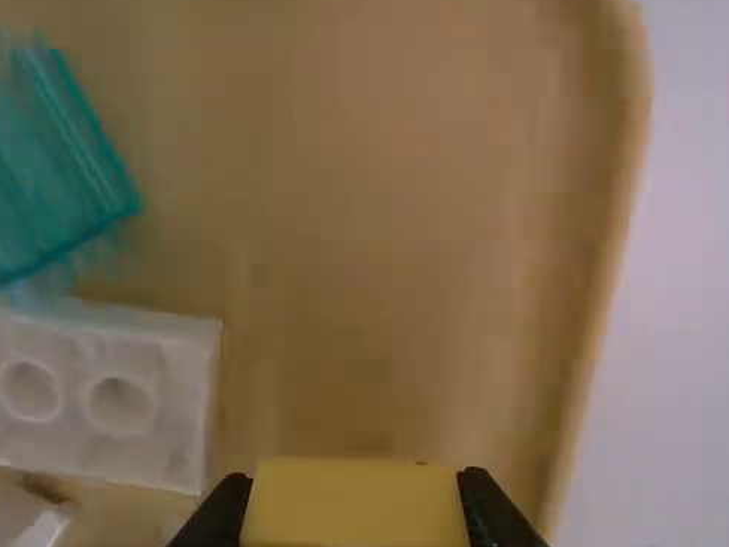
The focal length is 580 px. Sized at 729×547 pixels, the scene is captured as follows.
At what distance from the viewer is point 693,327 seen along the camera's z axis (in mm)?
115

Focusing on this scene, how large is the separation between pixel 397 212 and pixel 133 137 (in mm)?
50

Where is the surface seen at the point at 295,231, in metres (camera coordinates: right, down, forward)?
(-0.013, -0.008, 0.110)

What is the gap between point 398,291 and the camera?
0.371ft

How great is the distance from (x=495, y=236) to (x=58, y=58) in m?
0.084

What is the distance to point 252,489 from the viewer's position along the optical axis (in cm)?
8.3

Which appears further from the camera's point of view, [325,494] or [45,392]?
[45,392]

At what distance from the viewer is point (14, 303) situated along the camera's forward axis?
10.7 centimetres

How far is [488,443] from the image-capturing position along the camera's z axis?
0.124 m

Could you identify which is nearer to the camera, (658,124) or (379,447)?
(658,124)

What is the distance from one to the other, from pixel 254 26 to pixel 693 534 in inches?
5.63

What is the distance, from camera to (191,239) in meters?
0.111

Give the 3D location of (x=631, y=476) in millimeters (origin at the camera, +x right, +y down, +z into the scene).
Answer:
(59, 45, 127)

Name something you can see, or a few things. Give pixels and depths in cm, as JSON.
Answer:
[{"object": "pale yellow block", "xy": [354, 504], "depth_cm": 8.2}, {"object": "white block", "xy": [39, 377], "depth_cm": 10.9}]

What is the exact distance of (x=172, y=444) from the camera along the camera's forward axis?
0.365 ft

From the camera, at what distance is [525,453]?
0.125 metres
